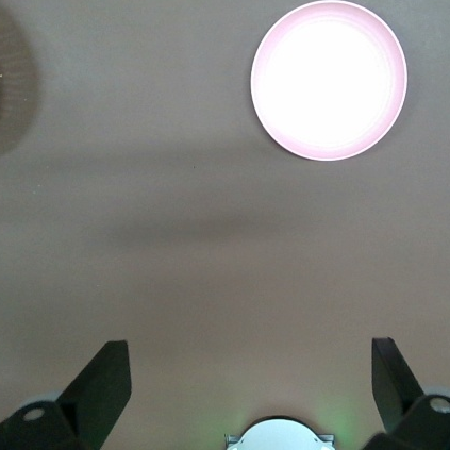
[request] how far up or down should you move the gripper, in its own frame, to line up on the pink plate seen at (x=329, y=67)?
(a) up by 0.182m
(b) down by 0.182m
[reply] a
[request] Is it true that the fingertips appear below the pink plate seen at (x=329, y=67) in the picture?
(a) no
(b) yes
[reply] b
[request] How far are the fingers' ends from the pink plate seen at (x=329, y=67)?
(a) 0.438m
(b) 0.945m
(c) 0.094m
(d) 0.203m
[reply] a
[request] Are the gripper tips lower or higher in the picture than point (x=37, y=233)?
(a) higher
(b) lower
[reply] b
